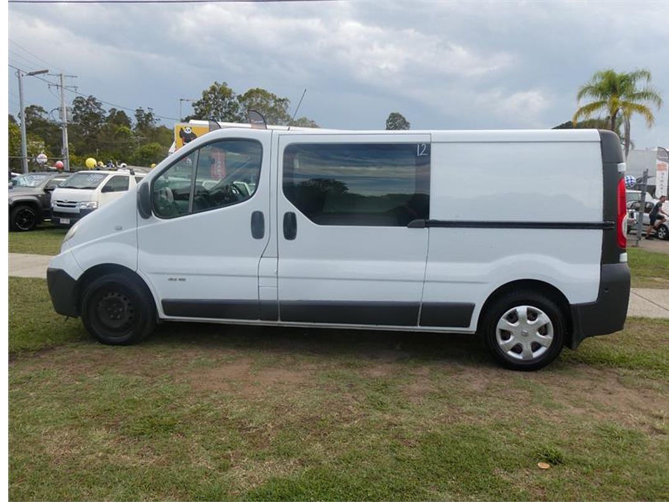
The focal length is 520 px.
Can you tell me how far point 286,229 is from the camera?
454 cm

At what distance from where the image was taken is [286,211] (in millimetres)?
4519

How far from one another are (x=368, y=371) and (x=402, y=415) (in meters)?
0.87

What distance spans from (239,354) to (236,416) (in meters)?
1.30

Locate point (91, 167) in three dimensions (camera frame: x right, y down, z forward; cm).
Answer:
(-1082, -374, 2317)

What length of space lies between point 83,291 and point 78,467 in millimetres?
2390

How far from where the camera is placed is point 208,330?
5519 millimetres

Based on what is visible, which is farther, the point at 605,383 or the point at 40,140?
the point at 40,140

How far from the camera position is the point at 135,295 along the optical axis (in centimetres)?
484

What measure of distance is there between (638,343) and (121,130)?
6942cm

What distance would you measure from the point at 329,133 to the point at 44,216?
46.1 feet

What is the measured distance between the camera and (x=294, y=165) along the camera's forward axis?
453cm

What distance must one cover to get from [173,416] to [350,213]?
212cm

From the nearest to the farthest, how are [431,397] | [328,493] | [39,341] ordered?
1. [328,493]
2. [431,397]
3. [39,341]

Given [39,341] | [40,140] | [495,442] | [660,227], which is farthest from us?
[40,140]

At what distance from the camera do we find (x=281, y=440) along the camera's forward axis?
322 centimetres

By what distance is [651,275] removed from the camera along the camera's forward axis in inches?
386

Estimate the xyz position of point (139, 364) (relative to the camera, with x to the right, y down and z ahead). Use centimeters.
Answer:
(-169, 98, 451)

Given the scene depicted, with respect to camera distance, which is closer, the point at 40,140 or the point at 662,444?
the point at 662,444

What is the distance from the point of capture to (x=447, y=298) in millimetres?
4403

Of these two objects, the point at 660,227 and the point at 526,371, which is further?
the point at 660,227

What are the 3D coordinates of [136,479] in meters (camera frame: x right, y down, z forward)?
(-1.07, 1.24, 2.82)

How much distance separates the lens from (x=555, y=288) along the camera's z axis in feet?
14.2
